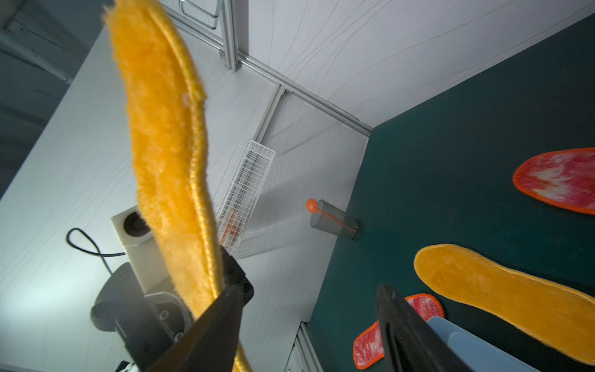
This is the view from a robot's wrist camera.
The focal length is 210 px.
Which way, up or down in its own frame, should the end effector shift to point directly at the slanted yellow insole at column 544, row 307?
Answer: Down.
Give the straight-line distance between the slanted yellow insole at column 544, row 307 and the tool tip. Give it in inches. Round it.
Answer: 12 inches.
